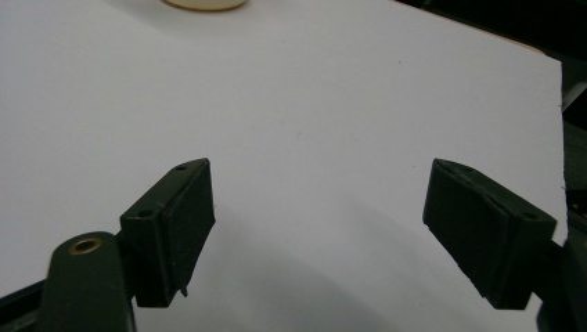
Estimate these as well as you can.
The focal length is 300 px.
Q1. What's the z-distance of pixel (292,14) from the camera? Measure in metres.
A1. 0.323 m

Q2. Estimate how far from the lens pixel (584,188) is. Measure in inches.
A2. 47.3 in

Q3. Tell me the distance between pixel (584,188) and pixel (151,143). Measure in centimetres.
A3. 162.8 cm

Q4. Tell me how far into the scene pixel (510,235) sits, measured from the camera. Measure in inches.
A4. 2.7 in

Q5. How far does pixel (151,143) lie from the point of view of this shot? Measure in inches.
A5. 6.5 in

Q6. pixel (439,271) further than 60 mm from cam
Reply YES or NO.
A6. YES

